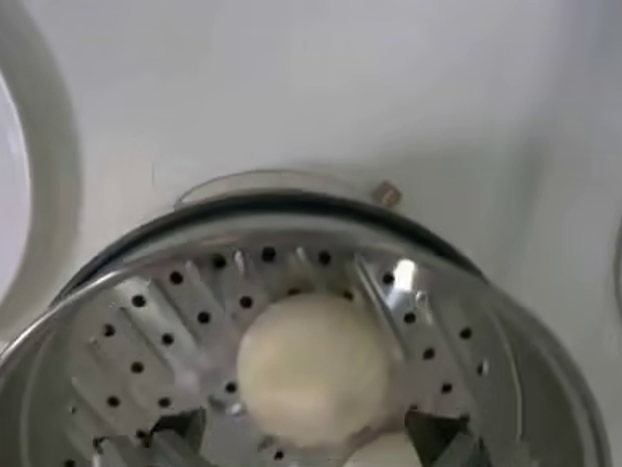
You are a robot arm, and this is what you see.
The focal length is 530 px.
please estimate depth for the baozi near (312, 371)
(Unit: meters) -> ~0.242 m.
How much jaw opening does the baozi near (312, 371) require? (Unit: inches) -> ~2.9 in.
